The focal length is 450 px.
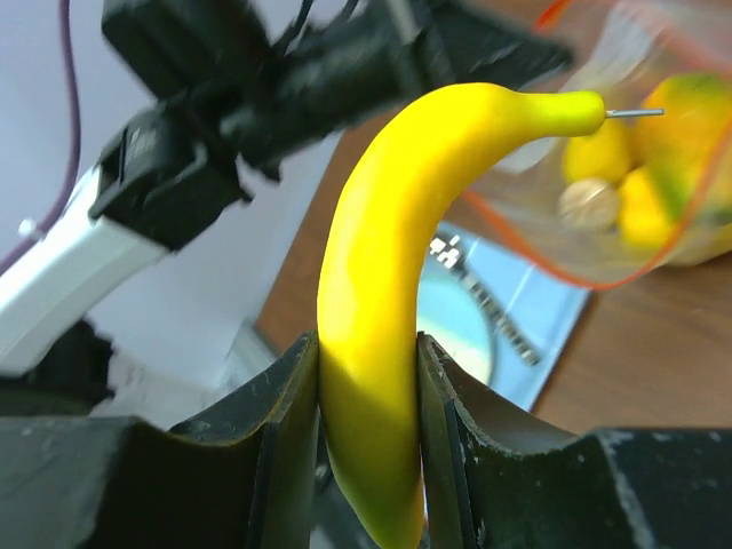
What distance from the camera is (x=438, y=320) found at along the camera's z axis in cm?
55.6

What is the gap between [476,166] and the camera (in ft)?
0.48

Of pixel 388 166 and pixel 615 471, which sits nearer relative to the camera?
pixel 615 471

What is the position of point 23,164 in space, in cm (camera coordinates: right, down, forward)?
(-48.4, -16.1, 61.1)

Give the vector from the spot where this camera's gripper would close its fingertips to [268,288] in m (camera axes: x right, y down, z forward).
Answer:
(-0.215, -0.003, 0.761)

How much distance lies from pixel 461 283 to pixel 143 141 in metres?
0.38

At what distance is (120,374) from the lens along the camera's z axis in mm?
440

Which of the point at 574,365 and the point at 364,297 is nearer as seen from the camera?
the point at 364,297

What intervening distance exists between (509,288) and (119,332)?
2.161 ft

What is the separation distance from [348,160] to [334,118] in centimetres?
54.7

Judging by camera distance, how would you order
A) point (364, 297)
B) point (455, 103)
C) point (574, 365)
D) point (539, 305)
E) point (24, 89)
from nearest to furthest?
point (364, 297) < point (455, 103) < point (574, 365) < point (539, 305) < point (24, 89)

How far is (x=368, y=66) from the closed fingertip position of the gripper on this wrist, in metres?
0.17

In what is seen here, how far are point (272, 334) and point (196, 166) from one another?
0.61m

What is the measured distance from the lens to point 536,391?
17.68 inches

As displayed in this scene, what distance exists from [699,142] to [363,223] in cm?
27.7

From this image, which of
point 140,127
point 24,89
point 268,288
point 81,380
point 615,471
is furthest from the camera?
point 268,288

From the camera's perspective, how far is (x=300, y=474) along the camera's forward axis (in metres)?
0.10

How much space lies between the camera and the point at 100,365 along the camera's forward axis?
420mm

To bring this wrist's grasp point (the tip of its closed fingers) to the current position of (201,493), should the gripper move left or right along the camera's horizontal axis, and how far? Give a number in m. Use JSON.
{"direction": "left", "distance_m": 0.018}

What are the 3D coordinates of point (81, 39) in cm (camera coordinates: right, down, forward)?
(-39.3, -32.4, 59.5)

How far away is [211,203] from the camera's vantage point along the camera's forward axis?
0.901 feet

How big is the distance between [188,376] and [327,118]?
0.77m

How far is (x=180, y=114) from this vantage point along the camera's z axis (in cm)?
24.2

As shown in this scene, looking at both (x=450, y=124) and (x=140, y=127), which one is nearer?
(x=450, y=124)

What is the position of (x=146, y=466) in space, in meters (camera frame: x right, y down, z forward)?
(-0.020, 0.016, 0.040)

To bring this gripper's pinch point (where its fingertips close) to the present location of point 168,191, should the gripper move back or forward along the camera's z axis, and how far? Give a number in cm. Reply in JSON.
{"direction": "forward", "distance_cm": 11.1}

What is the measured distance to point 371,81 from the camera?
249 millimetres
